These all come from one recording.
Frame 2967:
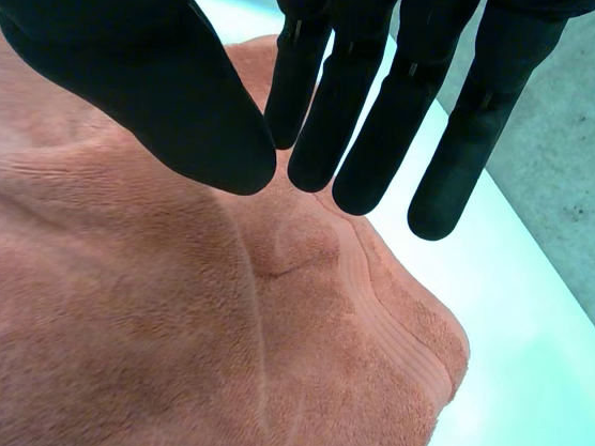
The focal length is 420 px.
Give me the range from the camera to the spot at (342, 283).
Its depth is about 30 centimeters.
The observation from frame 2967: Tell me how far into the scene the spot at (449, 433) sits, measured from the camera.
The depth is 31 centimeters.
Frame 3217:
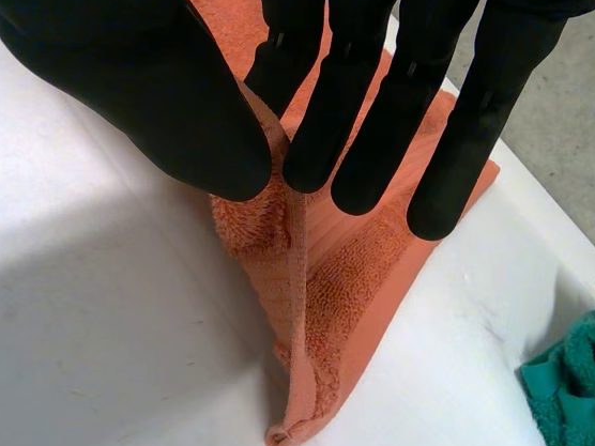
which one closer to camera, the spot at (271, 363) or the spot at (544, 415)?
I'd say the spot at (271, 363).
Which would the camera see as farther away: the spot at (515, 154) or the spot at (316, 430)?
The spot at (515, 154) is further away.
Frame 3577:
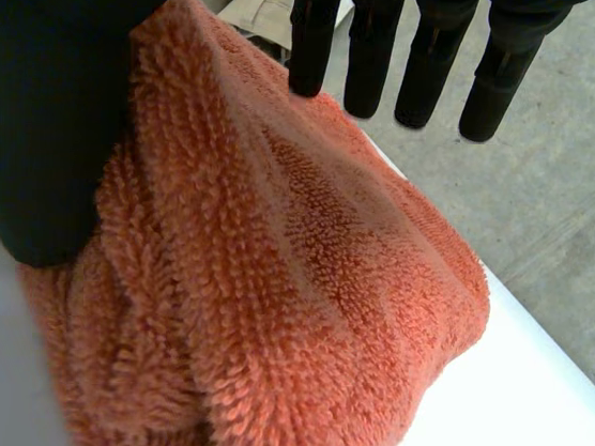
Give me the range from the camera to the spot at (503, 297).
Estimated at 51 centimeters.
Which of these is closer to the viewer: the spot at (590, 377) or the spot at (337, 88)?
The spot at (590, 377) is nearer.
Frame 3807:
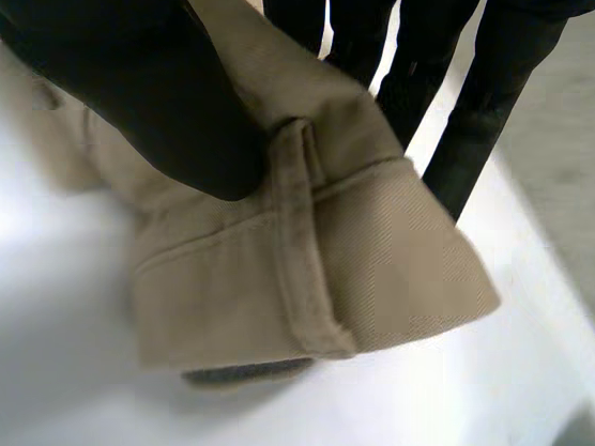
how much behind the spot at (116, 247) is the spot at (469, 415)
The spot at (469, 415) sits 11 centimeters further back.
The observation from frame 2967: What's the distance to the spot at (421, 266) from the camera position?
Around 41 centimeters.
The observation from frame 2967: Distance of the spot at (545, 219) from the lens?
Its depth is about 66 centimeters.
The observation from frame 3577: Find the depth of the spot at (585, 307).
About 54 centimeters.
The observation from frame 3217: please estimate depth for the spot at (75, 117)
I'd estimate 17 centimeters.
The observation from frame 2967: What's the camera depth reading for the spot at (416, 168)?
Estimated at 53 centimeters.
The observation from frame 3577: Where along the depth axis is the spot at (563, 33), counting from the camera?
Depth: 60 centimeters.
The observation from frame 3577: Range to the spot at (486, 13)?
Roughly 67 centimeters from the viewpoint.
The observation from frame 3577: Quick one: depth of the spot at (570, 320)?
Close to 55 centimeters.
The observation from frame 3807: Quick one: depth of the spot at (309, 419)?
23 centimeters from the camera.
